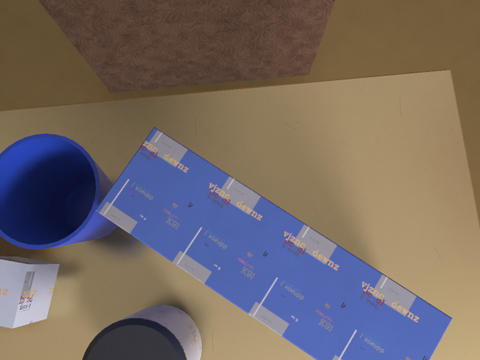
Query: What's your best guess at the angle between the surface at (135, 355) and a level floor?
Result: 0 degrees
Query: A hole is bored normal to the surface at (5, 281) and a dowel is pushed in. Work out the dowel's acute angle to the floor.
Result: 90 degrees
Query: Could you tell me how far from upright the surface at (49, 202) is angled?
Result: 7 degrees
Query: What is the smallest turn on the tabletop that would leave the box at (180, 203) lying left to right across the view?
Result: 33 degrees
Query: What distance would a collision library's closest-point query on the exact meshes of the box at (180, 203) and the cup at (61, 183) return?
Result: 0.5 centimeters
